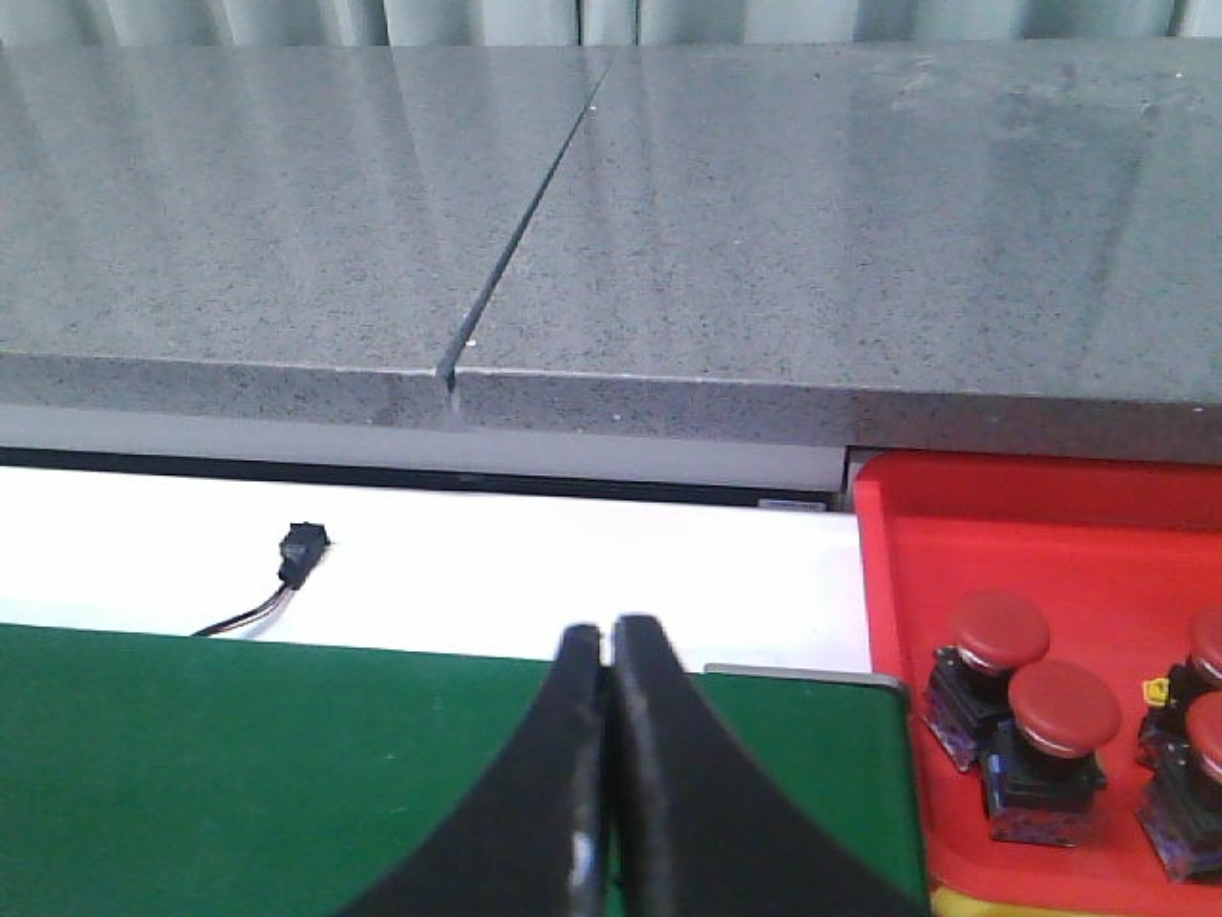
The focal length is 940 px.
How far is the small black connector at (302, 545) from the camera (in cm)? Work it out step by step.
Actual size ≈ 3.7 cm
Edges: (282, 579), (316, 524)
Size in the image = √((316 - 282)² + (579 - 524)²) = 65 px
Depth = focal length × actual size / size in the image = 940 × 3.7 / 65 = 53.5 cm
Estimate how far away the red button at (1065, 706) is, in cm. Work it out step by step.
Actual size ≈ 3.9 cm
Edges: (1016, 723), (1112, 691)
Size in the image = √((1112 - 1016)² + (723 - 691)²) = 101 px
Depth = focal length × actual size / size in the image = 940 × 3.9 / 101 = 36.3 cm
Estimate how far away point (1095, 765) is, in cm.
36.5
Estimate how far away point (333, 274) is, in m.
0.616
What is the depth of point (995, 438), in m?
0.490
